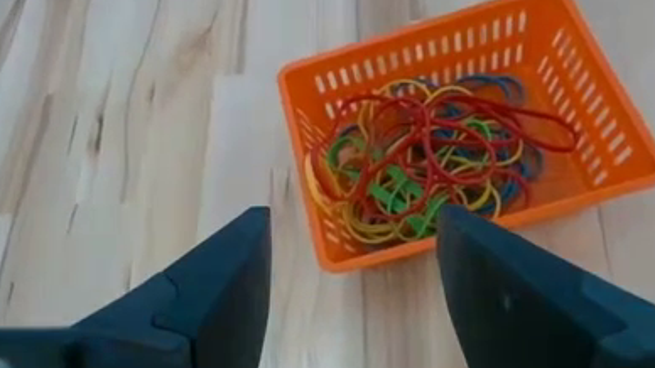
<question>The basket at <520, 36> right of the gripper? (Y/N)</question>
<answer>Y</answer>
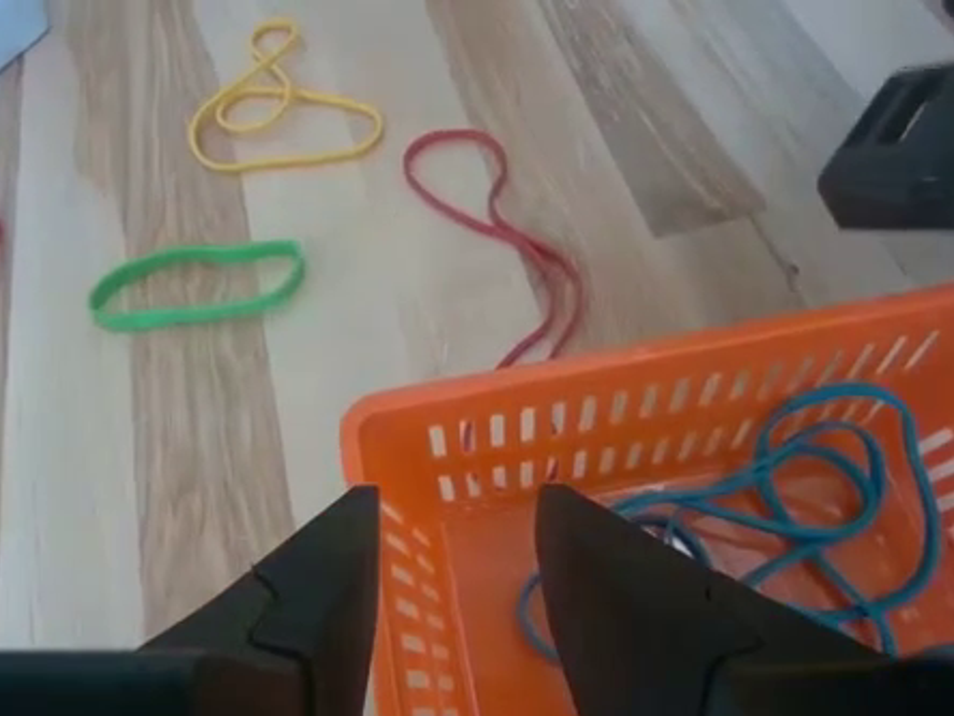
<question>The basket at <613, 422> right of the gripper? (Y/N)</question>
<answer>Y</answer>
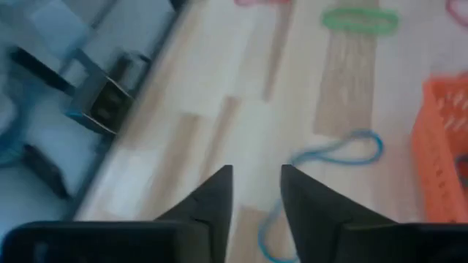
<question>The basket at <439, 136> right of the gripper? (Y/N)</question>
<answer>Y</answer>
